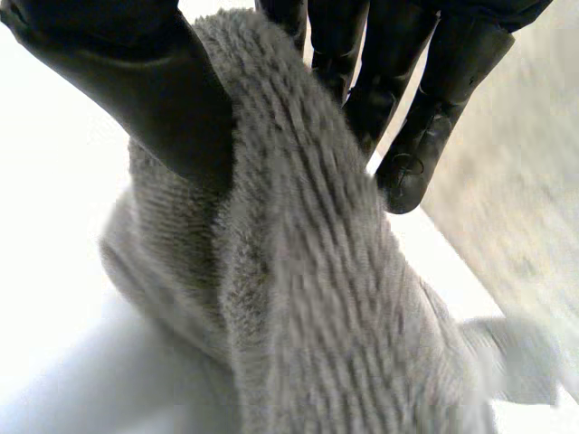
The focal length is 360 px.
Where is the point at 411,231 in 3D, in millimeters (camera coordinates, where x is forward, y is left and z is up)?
(578, -202, -29)

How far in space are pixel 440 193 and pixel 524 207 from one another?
0.131m

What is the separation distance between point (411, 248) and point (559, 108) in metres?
0.302

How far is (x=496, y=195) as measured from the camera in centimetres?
58.5

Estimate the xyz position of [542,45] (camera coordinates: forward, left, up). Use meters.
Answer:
(0.533, -0.386, 0.254)

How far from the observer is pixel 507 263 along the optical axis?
0.581m

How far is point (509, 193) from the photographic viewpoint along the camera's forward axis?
57.3 cm

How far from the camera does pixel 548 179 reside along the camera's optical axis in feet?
1.767

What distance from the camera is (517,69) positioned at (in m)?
0.555

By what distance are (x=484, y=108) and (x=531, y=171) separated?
0.413 feet

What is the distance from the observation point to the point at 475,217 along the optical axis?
0.607 m

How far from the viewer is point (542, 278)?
55.2 centimetres

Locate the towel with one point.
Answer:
(298, 271)

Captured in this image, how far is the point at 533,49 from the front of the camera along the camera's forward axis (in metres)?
0.540

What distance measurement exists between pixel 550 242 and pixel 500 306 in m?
0.130
